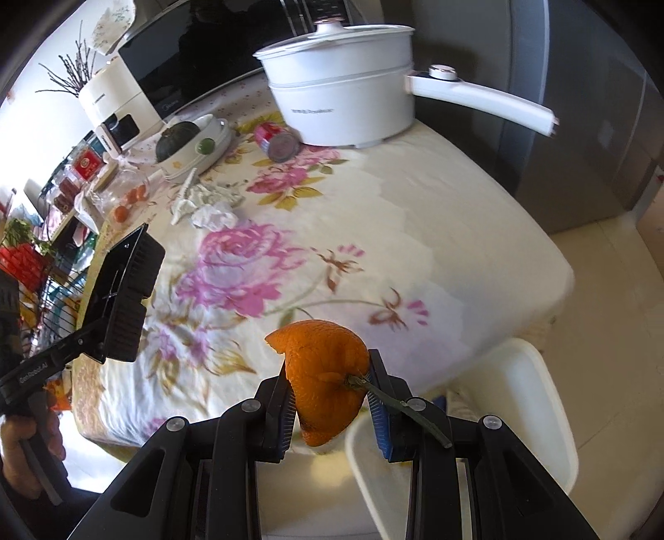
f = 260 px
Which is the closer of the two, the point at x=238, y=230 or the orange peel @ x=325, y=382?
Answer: the orange peel @ x=325, y=382
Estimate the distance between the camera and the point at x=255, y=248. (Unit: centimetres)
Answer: 28.0 cm
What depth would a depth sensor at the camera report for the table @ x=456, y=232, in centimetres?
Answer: 23.2 cm
